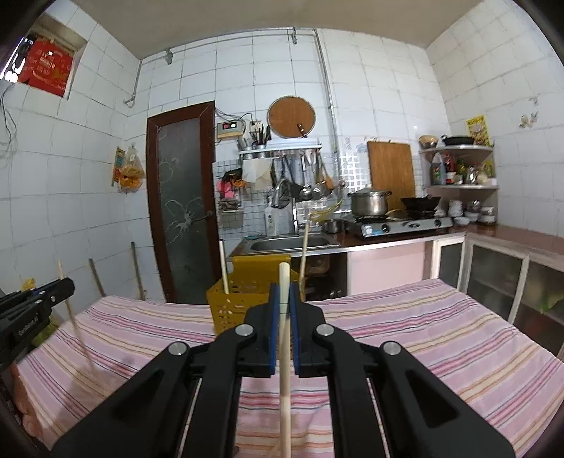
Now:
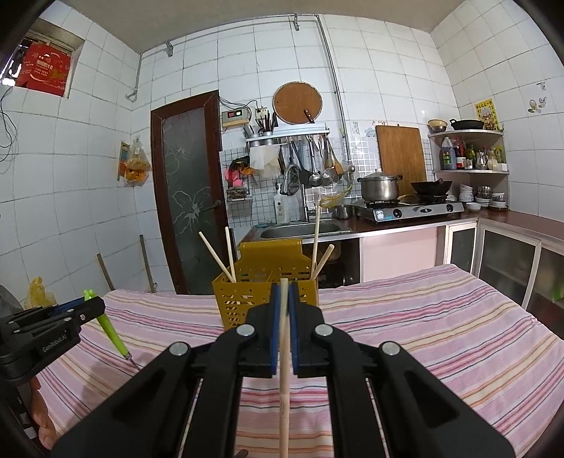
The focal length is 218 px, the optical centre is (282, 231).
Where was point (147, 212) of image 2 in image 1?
[139, 219]
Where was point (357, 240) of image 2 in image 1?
[345, 254]
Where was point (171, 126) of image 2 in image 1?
[167, 134]
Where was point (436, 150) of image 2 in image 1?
[426, 166]
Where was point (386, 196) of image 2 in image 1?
[375, 211]
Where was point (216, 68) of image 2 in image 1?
[214, 79]
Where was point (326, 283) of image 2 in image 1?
[314, 295]
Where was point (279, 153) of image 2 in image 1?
[271, 166]
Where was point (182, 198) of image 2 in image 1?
[175, 207]
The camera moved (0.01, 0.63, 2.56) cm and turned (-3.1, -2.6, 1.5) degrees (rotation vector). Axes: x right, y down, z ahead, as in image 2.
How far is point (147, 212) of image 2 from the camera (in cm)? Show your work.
Same point in image 1: (139, 219)
Lens distortion: too large to triangulate
Estimated depth ≈ 164.2 cm
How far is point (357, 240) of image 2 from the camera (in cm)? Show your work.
Same point in image 1: (345, 254)
Lens distortion: small
Corrected for the turn = (345, 254) rotated by (3.1, 2.6, -1.5) degrees = (356, 241)
Shift in x = 356 - 357 = -1 px, too small to triangulate
Estimated depth ≈ 106.3 cm
